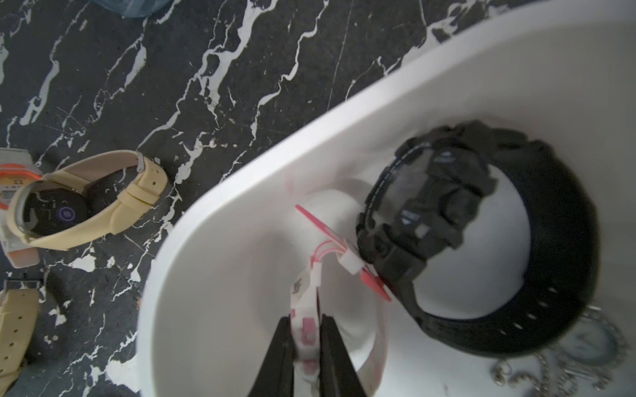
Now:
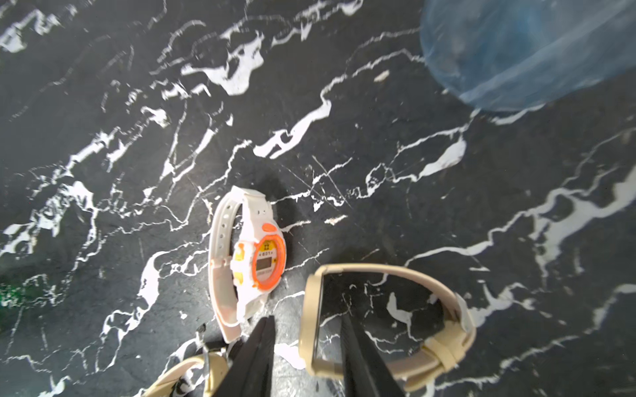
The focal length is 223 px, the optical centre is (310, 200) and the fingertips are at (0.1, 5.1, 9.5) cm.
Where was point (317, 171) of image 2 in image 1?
[63, 116]
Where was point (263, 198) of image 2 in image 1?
[25, 152]
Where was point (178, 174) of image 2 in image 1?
out of view
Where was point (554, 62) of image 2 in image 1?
out of view
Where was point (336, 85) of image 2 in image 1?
[57, 46]
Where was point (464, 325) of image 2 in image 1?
[139, 168]
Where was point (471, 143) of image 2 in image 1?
[148, 46]
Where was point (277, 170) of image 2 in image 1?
[38, 130]
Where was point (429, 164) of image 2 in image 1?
[128, 74]
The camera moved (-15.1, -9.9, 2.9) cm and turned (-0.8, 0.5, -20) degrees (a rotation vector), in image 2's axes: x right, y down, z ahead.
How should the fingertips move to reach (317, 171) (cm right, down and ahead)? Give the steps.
Match in image 1: (63, 116)
Lens distortion: small
With the camera's turn undone = (63, 116) rotated by (0.8, -0.5, 20) degrees = (102, 30)
Shift in x = 102 - 317 = -215 px
Pixels from centre = 102 - 310 = -208 px
Depth = (focal length · move right - pixels from centre · move ahead) / shift = (223 · (-15.1) - (-208) · 2.9) / (-215) = (-3367.3 - (-603.2)) / (-215) = -2764.1 / (-215) = 12.9 cm
Right of the camera ≈ 0.4 cm
Down from the camera ≈ -1.5 cm
From the fingertips = (right, down, depth) - fingertips = (0.4, -1.5, 12.9) - (0.1, 5.1, 9.5) = (0.3, -6.6, 3.4) cm
Would the fingertips close on that exact spot? no
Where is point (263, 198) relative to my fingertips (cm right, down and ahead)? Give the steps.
Match in image 1: (25, 152)
Lens distortion: small
With the camera's turn undone = (25, 152) rotated by (0.8, -0.5, 20) degrees = (53, 52)
Shift in x = 53 - 263 = -210 px
Pixels from centre = 53 - 310 = -257 px
Depth = (focal length · move right - pixels from centre · move ahead) / shift = (223 · (-15.1) - (-257) · 2.9) / (-210) = (-3367.3 - (-745.3)) / (-210) = -2622 / (-210) = 12.5 cm
Right of the camera = (x - centre x) · depth / focal length = (263 - 310) · 12.5 / 223 = -2.6 cm
Down from the camera = (y - centre y) · depth / focal length = (198 - 200) · 12.5 / 223 = -0.1 cm
From the fingertips = (right, down, depth) - fingertips = (-2.6, -0.1, 12.5) - (0.1, 5.1, 9.5) = (-2.7, -5.2, 3.0) cm
Would the fingertips close on that exact spot? no
